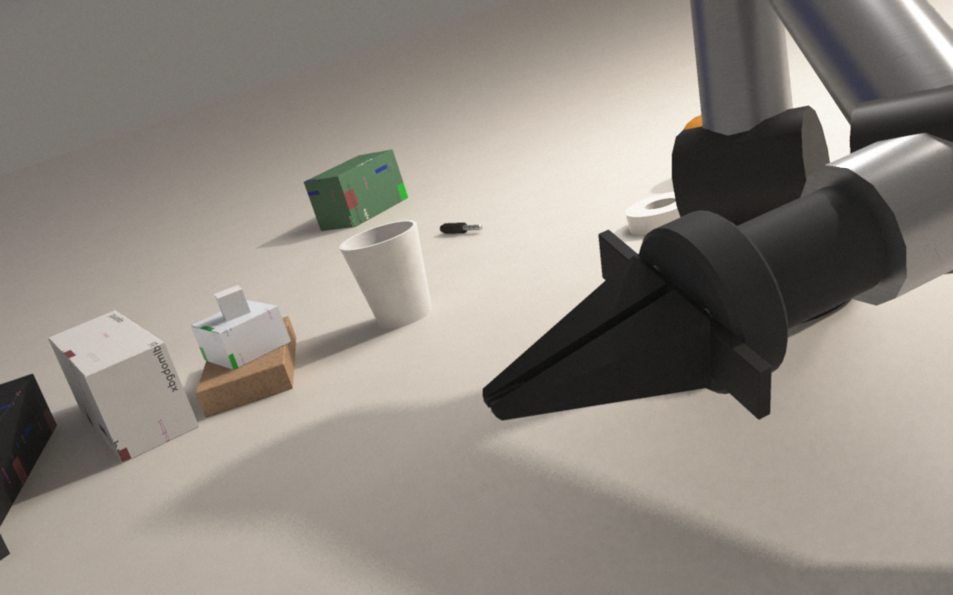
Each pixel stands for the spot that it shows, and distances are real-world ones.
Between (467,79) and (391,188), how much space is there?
1.385m

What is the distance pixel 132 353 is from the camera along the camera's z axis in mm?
858

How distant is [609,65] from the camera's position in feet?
7.446

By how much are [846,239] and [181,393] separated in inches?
23.96

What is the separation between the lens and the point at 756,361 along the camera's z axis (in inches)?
14.90

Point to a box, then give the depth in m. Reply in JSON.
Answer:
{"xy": [356, 190], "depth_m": 1.468}

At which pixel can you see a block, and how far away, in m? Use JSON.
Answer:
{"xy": [232, 303], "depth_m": 0.939}

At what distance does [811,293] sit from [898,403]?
0.206 metres

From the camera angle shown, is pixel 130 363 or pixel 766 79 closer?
pixel 766 79

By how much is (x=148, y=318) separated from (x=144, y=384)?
1.569 ft

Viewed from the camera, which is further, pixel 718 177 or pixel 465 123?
pixel 465 123

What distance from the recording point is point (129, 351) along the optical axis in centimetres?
86.8

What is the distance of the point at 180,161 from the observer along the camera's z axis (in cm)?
306.8

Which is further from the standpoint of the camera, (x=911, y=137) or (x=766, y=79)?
(x=766, y=79)

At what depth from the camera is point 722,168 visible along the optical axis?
712 millimetres

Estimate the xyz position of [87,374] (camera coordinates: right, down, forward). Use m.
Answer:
(-0.306, 0.061, 0.839)

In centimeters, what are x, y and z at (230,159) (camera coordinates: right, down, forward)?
(-63.2, -35.4, 273.3)

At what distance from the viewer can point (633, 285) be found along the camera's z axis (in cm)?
41.6

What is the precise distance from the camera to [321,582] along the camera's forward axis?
0.587 meters
